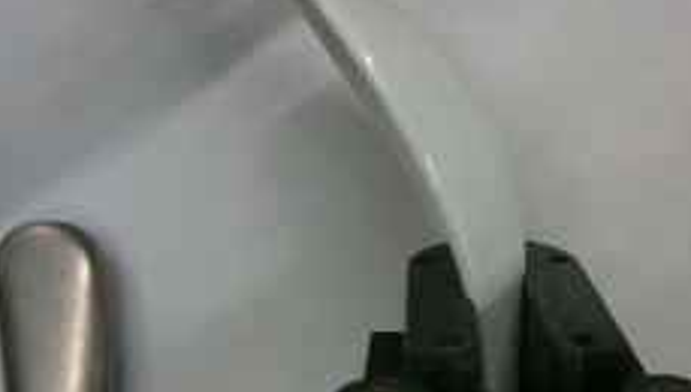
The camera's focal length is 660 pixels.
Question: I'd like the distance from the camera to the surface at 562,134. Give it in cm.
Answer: 12.1 centimetres

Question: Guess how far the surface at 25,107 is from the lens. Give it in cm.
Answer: 12.7 centimetres

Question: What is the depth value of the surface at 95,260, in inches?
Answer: 4.5 inches

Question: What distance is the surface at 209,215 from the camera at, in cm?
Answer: 12.0 centimetres

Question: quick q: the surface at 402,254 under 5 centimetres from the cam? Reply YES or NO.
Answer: NO

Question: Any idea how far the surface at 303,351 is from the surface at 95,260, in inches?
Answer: 1.5 inches

